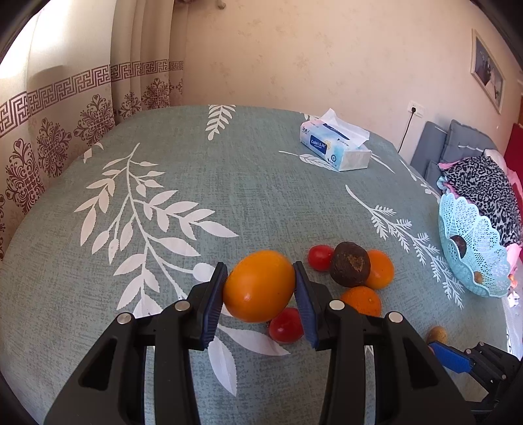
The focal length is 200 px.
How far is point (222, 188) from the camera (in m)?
0.252
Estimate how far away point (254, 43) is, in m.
0.754
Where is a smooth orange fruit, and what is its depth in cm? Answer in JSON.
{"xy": [259, 284], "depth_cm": 9.8}
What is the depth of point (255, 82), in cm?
90.5
